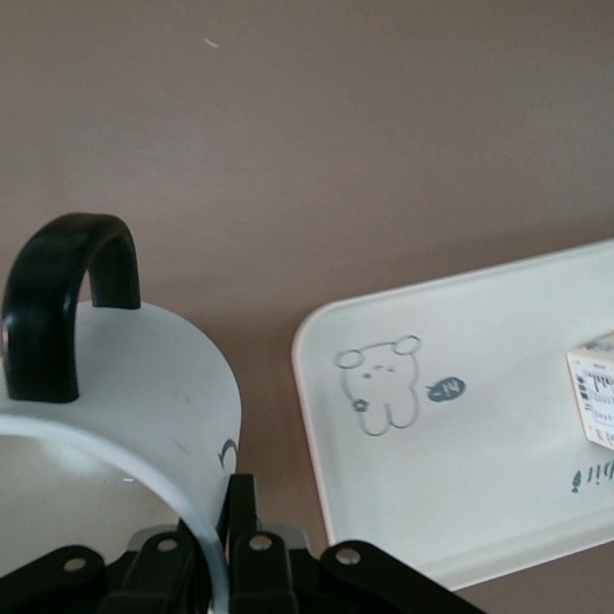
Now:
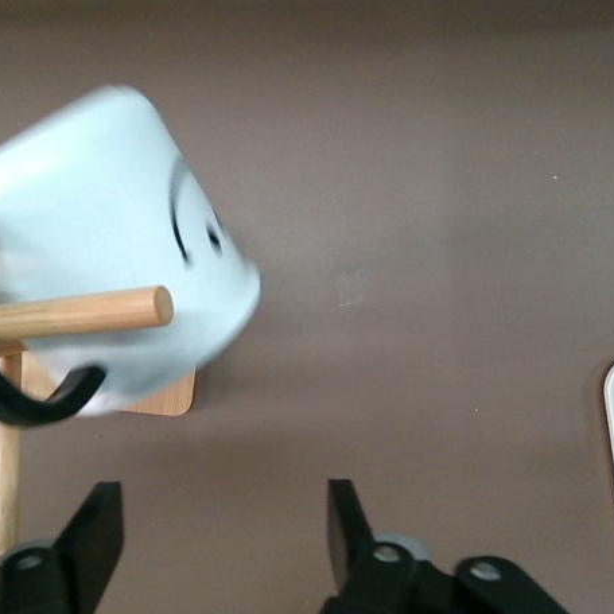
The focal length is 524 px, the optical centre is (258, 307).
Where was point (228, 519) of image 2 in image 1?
out of view
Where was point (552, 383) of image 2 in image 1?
[223, 348]
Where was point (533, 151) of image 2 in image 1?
[176, 3]
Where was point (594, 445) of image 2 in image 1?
[288, 430]
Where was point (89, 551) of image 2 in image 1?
on the gripper
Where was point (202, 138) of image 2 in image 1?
out of view
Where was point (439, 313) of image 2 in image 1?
hidden
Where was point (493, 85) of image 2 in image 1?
out of view
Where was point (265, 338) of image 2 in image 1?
out of view
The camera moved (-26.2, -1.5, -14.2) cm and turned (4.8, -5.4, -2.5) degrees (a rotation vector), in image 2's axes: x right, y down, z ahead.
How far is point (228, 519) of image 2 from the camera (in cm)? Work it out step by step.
Match in image 1: out of view, so can't triangulate
Estimated depth: about 45.7 cm
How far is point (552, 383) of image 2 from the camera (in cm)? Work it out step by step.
Match in image 1: (223, 348)
Lens distortion: small
With the camera's turn undone = (223, 348) rotated by (-4.8, 5.4, 2.5) degrees = (270, 392)
Shift in x = 270 - 552 = -282 px
Pixels from centre = 270 - 258 = 12 px
Depth = (focal length * move right - pixels from centre * move ahead) / shift = (524 * (-26.2) - 12 * (-14.2)) / (-282) = (-13728.8 - (-170.4)) / (-282) = -13558.4 / (-282) = 48.1 cm
